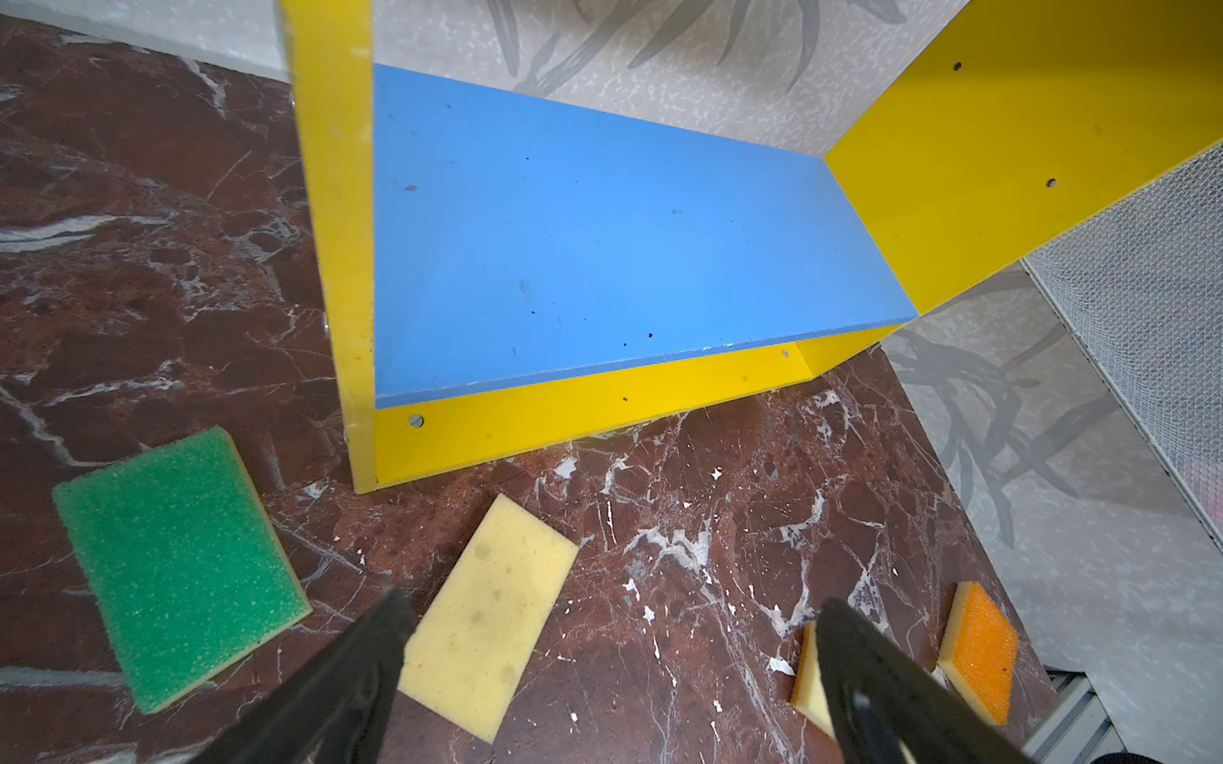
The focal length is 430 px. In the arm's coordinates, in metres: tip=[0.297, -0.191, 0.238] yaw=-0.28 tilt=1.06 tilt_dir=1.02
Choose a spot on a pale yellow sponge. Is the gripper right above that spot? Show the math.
Pale yellow sponge: at (469, 648)
Spot straight below the gripper: (451, 645)
Gap right in the image ≈ 0.010 m
Gap up in the image ≈ -0.001 m
Image right, in the arm's axes = (cos(yaw), sin(yaw)) = (cos(-0.28), sin(-0.28)) = (0.961, -0.276)
Image up, in the arm's axes = (-sin(yaw), cos(yaw)) = (0.276, 0.961)
Move = gap right * image right + gap up * image up = 0.010 * (0.961, -0.276) + (-0.001) * (0.276, 0.961) = (0.009, -0.004) m
Target = tip + move = (0.297, -0.191) + (0.009, -0.004) = (0.306, -0.195) m
Distance to move = sqrt(0.009^2 + (-0.004)^2) = 0.010 m
Lined up (within 0.02 m)? 0.010 < 0.02, so yes
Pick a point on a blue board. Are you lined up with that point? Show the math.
Blue board: at (583, 242)
Spot straight below the gripper: (451, 645)
Gap right in the image ≈ 0.024 m
Gap up in the image ≈ 0.202 m
Image right, in the arm's axes = (cos(yaw), sin(yaw)) = (cos(-0.28), sin(-0.28)) = (0.961, -0.276)
Image up, in the arm's axes = (-sin(yaw), cos(yaw)) = (0.276, 0.961)
Move = gap right * image right + gap up * image up = 0.024 * (0.961, -0.276) + 0.202 * (0.276, 0.961) = (0.079, 0.187) m
Target = tip + move = (0.297, -0.191) + (0.079, 0.187) = (0.376, -0.004) m
Distance to move = sqrt(0.079^2 + 0.187^2) = 0.203 m
Lined up (within 0.02 m)? 0.203 >= 0.02, so no
